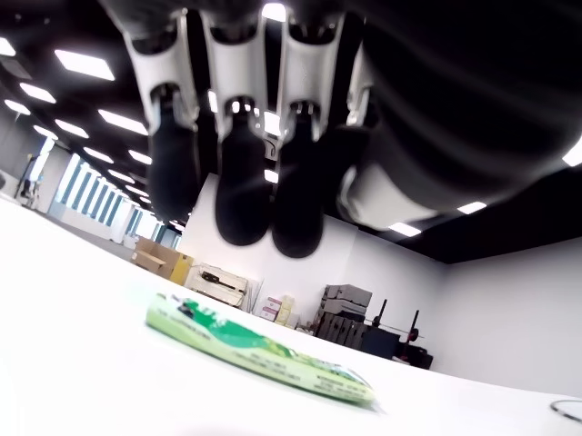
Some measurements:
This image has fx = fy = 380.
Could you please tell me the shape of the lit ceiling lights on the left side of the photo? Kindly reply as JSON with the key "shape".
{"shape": "rectangular"}

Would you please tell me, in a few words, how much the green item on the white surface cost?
Sorry, the photo can't show that.

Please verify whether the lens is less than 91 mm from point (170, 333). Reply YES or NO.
NO.

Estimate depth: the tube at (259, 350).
~195 mm.

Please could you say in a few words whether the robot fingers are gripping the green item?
No, they aren't gripping it.

